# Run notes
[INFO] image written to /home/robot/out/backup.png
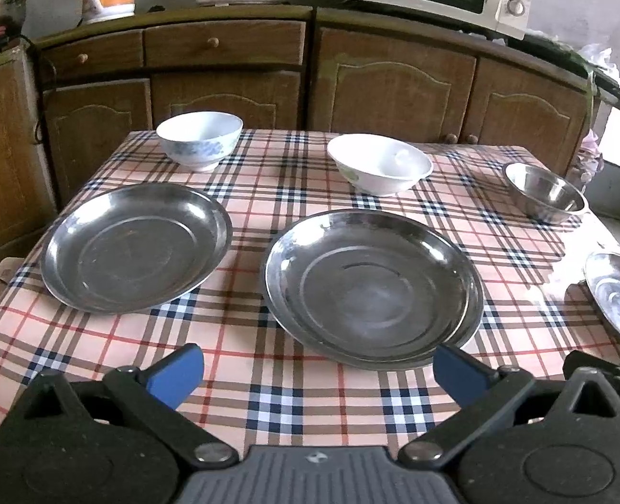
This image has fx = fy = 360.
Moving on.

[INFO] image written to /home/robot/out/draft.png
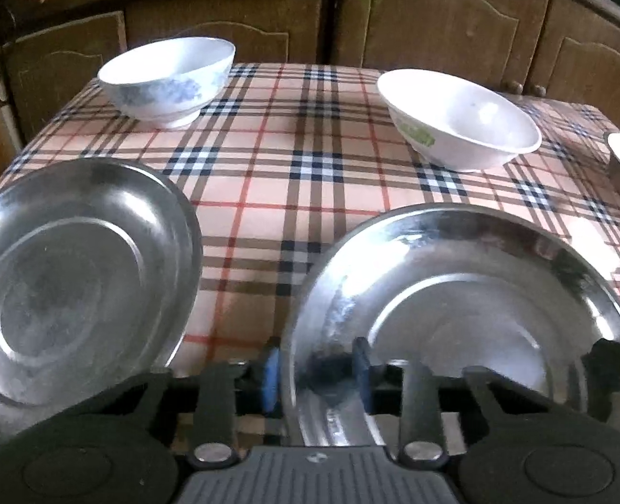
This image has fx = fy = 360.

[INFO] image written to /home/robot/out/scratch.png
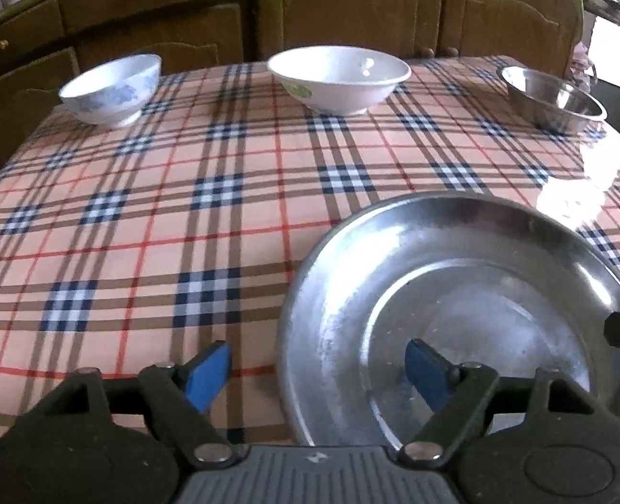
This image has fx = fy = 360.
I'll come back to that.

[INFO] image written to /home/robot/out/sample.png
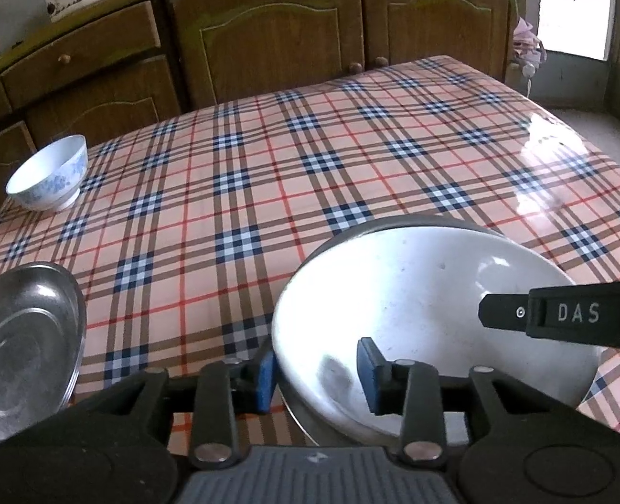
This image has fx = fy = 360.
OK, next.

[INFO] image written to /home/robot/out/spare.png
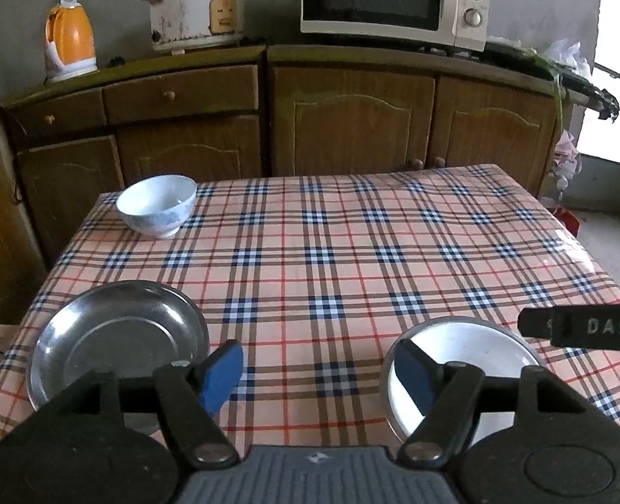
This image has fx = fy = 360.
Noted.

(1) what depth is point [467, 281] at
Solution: roughly 452 mm
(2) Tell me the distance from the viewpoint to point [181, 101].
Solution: roughly 706 mm
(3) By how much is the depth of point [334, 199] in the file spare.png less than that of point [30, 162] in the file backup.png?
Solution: 172 mm
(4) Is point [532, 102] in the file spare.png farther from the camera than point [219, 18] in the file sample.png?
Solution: yes
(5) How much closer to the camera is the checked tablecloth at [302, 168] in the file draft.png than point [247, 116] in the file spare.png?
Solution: 491 mm
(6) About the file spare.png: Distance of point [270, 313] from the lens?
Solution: roughly 405 mm
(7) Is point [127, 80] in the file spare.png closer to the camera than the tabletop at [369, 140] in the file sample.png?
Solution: no
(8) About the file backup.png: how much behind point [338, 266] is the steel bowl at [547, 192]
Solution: roughly 170 mm
